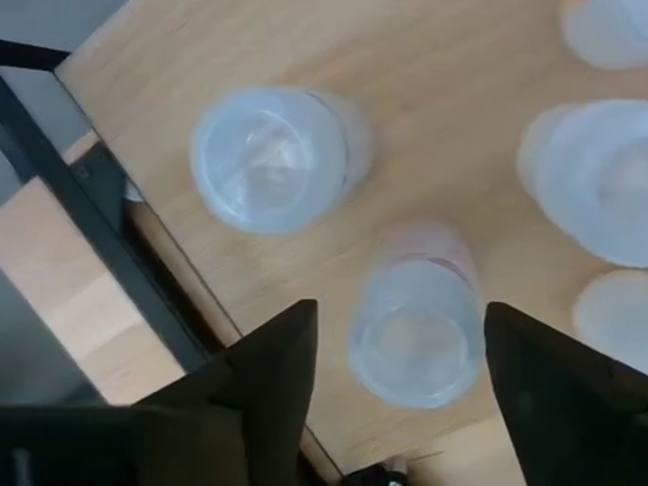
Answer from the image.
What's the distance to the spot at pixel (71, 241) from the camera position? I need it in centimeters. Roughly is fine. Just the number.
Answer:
38
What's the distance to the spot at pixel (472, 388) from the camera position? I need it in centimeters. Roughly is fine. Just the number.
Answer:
16
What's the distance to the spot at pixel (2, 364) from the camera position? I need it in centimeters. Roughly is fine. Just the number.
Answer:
158
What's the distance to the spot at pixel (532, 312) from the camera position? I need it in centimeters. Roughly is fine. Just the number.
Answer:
15
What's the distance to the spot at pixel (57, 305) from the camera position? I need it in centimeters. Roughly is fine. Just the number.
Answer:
40
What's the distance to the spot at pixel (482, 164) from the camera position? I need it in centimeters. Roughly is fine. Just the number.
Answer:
14
